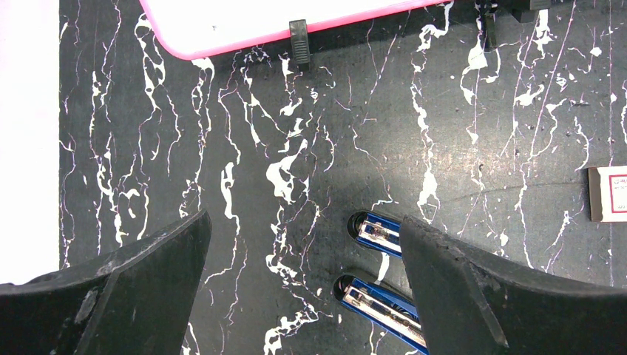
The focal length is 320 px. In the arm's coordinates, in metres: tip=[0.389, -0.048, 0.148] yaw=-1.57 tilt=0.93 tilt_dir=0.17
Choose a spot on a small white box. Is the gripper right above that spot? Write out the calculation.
Small white box: at (606, 177)
Going straight down, the gripper lands at: (338, 206)
Error right in the image ~ 0.189 m
Error up in the image ~ 0.022 m
Image right, in the arm's axes = (cos(yaw), sin(yaw)) = (cos(-1.57), sin(-1.57)) = (0.001, -1.000)
Image up, in the arm's axes = (-sin(yaw), cos(yaw)) = (1.000, 0.001)
Move = error right * image right + error up * image up = 0.189 * (0.001, -1.000) + 0.022 * (1.000, 0.001) = (0.022, -0.189) m
Target = tip + move = (0.389, -0.048) + (0.022, -0.189) = (0.411, -0.237) m
Length of the move = sqrt(0.022**2 + (-0.189)**2) = 0.190 m
Lined up (within 0.02 m)? 0.190 >= 0.02, so no
